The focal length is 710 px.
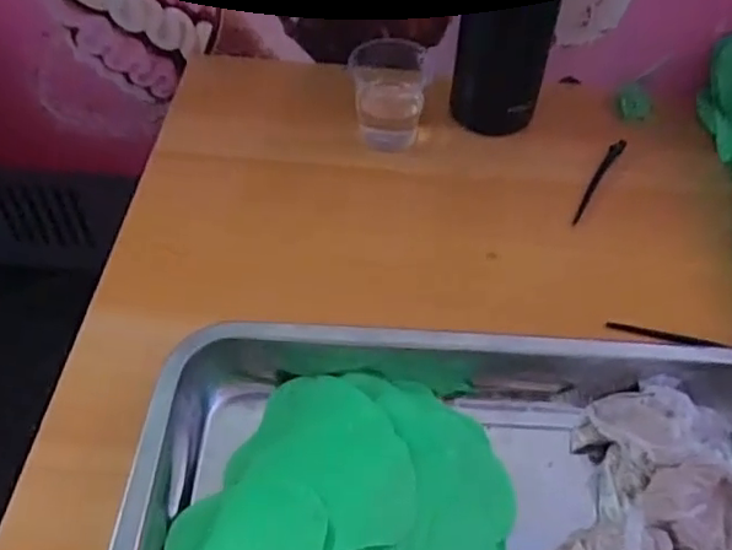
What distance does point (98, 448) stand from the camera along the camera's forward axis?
404 mm

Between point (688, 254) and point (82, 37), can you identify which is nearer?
point (688, 254)

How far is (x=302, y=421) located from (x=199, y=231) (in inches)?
7.63

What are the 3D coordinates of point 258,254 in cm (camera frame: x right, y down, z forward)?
(-8.0, -1.5, 52.9)

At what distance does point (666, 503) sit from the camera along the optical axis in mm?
355

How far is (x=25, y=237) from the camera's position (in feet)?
3.519

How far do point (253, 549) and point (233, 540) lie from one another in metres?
0.011

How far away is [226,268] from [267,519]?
0.712ft

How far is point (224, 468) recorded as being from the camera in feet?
1.263

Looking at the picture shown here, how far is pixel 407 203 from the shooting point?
0.575m

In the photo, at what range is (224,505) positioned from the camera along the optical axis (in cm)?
35.6

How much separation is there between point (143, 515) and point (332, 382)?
130 millimetres

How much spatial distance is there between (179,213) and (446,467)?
280 millimetres

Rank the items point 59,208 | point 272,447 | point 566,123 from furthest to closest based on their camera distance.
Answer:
point 59,208 → point 566,123 → point 272,447

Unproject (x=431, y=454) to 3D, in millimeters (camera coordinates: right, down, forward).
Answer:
(35, 96, 380)

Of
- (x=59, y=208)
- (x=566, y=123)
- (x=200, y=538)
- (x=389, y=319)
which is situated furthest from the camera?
(x=59, y=208)

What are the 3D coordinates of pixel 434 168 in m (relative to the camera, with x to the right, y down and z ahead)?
(0.057, -0.089, 0.597)

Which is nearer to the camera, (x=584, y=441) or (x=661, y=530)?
(x=661, y=530)

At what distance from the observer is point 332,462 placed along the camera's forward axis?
1.205ft

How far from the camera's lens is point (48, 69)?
73.6cm

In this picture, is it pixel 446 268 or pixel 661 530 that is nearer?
pixel 661 530

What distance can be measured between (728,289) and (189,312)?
378mm

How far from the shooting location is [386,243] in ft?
1.810
